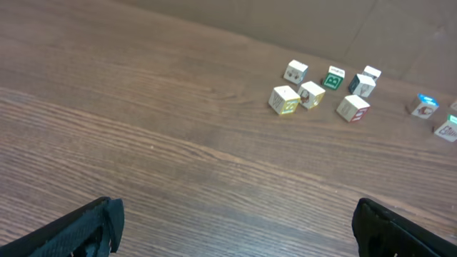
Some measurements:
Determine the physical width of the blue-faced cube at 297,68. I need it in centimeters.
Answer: 3.3 cm
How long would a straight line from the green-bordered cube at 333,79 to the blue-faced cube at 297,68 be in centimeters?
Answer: 7.8 cm
